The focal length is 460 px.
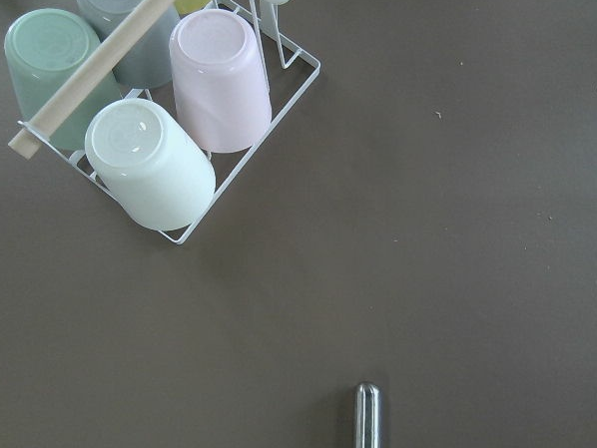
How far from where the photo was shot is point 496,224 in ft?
1.48

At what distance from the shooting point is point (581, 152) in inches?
18.53

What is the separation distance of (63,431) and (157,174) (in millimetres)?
266

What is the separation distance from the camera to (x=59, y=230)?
43.5 centimetres

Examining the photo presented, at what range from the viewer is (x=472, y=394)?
42.0 centimetres

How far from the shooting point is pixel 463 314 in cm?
43.4

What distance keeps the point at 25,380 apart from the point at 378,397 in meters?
0.31

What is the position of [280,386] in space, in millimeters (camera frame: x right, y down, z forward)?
(-17, 146, 415)

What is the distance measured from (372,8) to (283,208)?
0.24 metres

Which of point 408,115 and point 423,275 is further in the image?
point 408,115

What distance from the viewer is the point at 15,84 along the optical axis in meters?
0.31

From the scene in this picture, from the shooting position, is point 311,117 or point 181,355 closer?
point 181,355

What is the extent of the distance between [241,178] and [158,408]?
8.78 inches

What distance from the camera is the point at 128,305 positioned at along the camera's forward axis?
0.42 m

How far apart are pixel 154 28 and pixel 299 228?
21.1cm

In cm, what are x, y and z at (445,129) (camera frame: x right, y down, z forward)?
(14.8, -9.6, 47.0)

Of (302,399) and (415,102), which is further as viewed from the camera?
(415,102)

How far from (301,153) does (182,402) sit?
25.7 cm

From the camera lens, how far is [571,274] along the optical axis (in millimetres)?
446

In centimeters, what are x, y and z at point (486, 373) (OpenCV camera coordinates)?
(17.2, 13.7, 42.4)

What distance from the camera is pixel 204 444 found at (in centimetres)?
40.3
